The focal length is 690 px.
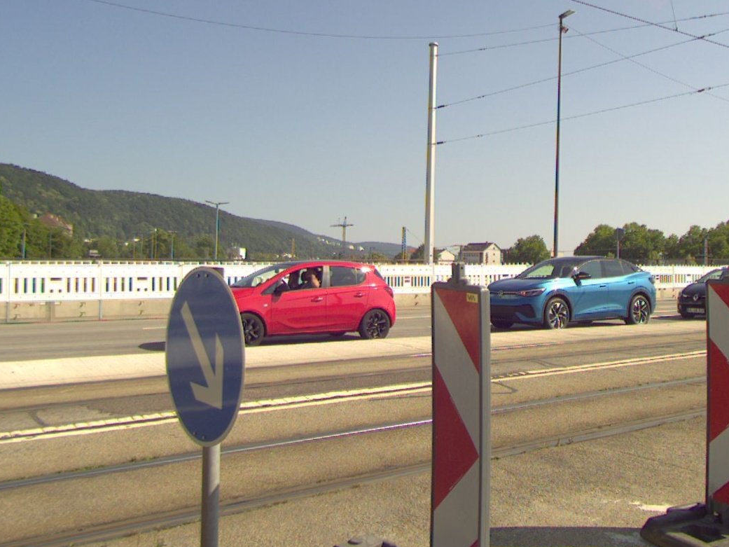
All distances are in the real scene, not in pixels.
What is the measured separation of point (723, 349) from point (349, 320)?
952 cm

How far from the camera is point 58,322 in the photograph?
16100mm

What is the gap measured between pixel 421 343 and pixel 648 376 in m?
3.62

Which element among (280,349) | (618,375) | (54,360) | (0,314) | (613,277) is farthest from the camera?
(0,314)

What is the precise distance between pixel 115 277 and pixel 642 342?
13.8 meters

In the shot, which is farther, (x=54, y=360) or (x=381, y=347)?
(x=381, y=347)

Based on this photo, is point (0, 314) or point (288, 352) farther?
point (0, 314)

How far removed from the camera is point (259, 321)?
11.5m

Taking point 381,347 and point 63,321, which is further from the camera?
point 63,321

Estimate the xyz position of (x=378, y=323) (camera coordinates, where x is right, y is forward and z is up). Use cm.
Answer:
(27, 1284, -89)

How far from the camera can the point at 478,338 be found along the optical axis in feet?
36.4

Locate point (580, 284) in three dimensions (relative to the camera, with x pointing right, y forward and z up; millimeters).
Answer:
(4737, 15046, -225)

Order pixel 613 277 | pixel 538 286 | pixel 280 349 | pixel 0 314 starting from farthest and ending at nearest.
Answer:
1. pixel 0 314
2. pixel 613 277
3. pixel 538 286
4. pixel 280 349

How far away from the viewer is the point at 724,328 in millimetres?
3209

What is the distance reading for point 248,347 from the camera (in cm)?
994

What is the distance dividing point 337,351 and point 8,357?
474cm

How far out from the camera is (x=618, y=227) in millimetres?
32688

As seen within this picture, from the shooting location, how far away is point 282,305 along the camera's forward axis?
38.8 ft

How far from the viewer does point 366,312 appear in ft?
42.0

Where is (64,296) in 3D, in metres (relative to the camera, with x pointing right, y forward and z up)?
(-7.76, 18.08, -0.56)

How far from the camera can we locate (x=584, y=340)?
35.7 ft

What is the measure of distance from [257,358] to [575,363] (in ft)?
13.0

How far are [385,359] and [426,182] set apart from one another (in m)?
18.7
